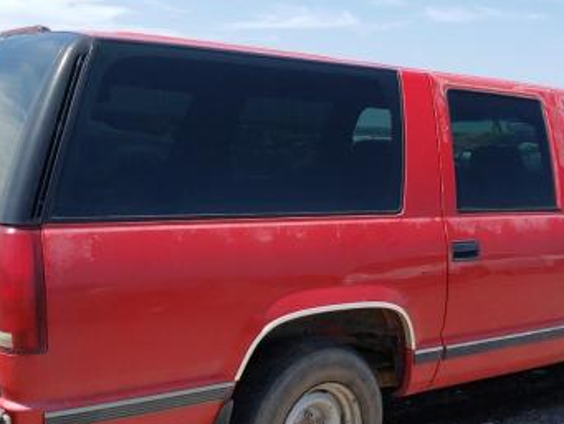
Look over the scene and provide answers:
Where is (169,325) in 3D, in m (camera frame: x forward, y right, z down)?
(2.91, -0.41, 0.41)

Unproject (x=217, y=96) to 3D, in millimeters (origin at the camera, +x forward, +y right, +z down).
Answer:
(3218, -251, -447)

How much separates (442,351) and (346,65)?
56.3 inches

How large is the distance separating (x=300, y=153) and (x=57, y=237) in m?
1.16

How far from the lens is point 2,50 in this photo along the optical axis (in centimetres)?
341

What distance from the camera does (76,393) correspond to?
9.02ft

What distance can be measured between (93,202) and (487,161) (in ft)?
7.17

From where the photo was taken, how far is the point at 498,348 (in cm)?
413

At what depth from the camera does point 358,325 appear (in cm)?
366

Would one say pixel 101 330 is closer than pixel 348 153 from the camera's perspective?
Yes

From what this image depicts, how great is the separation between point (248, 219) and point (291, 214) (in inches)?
8.9

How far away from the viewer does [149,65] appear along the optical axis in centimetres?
306

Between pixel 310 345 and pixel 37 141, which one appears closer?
pixel 37 141

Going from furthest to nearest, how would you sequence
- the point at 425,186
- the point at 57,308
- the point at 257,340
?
the point at 425,186, the point at 257,340, the point at 57,308

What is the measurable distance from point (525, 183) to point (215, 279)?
209 cm

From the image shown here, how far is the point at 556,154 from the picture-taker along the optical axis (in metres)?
4.54

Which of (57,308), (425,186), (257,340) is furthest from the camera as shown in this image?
(425,186)

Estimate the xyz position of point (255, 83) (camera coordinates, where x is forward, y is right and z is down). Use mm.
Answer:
(3345, -106, -518)

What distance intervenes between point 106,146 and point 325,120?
1067mm

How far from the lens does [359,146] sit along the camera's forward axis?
12.0ft

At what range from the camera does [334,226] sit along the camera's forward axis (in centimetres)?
342

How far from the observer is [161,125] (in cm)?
304
